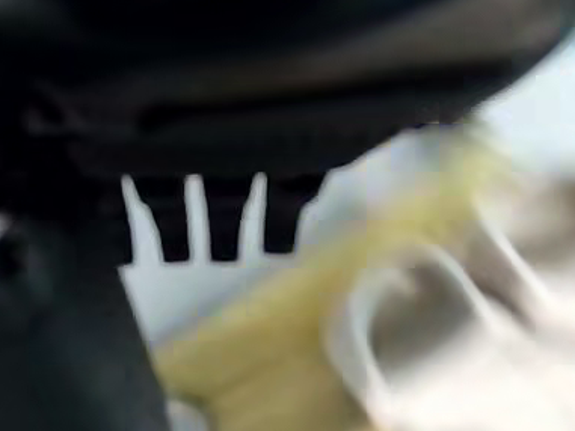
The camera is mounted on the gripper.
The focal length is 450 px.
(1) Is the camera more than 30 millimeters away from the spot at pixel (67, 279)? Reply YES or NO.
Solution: YES
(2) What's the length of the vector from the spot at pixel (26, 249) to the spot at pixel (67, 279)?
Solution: ~9 millimeters
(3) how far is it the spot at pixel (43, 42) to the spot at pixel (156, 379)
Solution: ~66 millimeters
